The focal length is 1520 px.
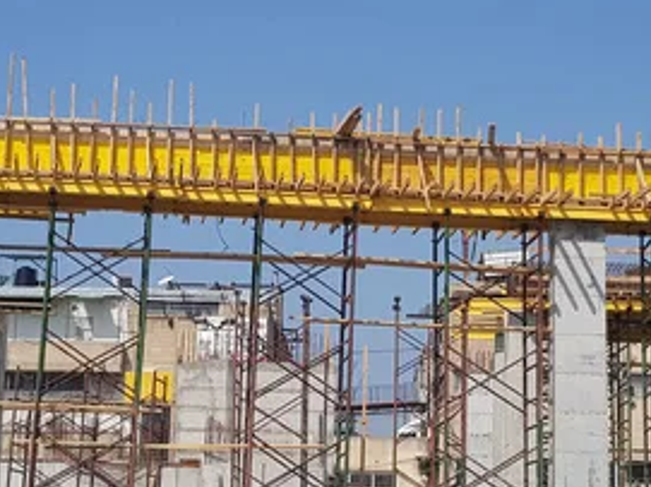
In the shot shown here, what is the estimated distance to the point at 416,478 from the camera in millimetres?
46281

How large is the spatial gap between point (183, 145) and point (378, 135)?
129 inches

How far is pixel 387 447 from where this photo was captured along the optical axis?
46670mm

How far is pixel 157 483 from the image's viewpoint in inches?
1232

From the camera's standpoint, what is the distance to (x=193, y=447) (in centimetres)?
2478

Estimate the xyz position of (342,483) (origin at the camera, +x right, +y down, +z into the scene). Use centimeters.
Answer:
(28, 395, 2502)

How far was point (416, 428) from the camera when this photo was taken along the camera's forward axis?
165 feet

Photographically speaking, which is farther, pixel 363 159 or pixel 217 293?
pixel 217 293

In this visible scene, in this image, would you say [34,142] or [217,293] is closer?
[34,142]

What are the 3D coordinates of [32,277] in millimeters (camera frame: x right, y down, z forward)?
(-13473, 1546, 70259)

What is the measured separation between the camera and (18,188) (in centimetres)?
2434

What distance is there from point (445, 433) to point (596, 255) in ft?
13.0

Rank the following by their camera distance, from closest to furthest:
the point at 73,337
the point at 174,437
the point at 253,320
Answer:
the point at 253,320, the point at 174,437, the point at 73,337

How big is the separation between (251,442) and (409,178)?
5.24 meters

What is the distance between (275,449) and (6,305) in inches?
262

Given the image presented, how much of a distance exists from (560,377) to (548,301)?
1.69m

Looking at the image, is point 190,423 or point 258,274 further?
point 190,423

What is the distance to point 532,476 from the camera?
31.8 meters

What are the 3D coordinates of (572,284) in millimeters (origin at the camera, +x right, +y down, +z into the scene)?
(4153, 685, 25477)

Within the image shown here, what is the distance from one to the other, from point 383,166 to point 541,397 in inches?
185

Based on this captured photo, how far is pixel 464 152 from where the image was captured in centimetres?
2590

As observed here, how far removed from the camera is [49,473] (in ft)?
134

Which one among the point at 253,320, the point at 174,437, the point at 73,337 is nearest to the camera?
the point at 253,320
